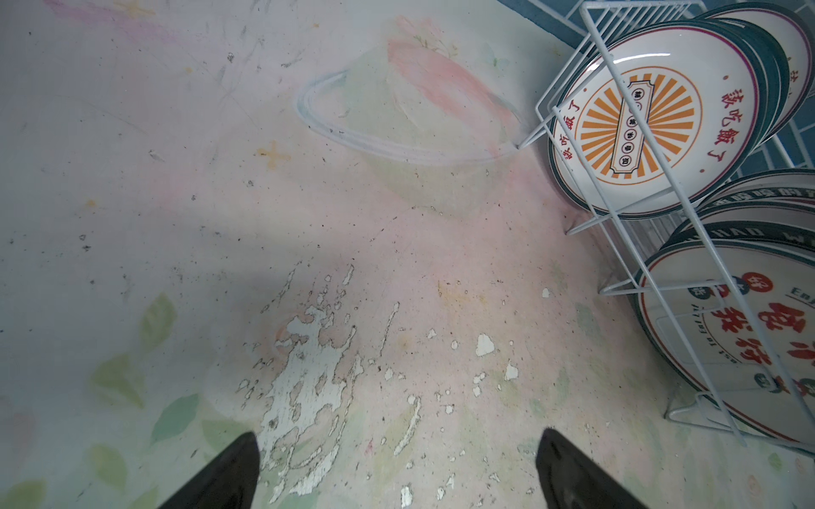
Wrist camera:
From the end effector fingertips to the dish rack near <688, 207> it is 281mm.
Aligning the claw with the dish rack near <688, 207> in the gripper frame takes 230mm to the right and 35mm up.
